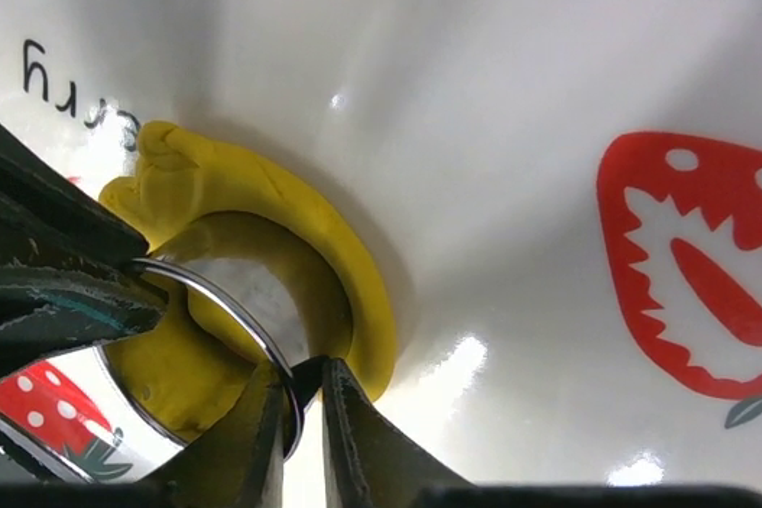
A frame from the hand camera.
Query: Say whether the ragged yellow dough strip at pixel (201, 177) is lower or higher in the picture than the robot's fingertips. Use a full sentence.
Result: In the picture, the ragged yellow dough strip at pixel (201, 177) appears higher than the robot's fingertips.
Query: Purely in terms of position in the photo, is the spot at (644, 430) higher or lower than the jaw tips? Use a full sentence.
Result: In the photo, the spot at (644, 430) appears lower than the jaw tips.
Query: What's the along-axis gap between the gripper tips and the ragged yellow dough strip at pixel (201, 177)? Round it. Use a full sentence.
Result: Counting only the direction the gripper points, the ragged yellow dough strip at pixel (201, 177) is ahead of the jaw tips by 3cm.
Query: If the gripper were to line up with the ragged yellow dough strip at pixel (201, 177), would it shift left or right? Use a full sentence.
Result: Relative to the gripper, the ragged yellow dough strip at pixel (201, 177) is on the left.
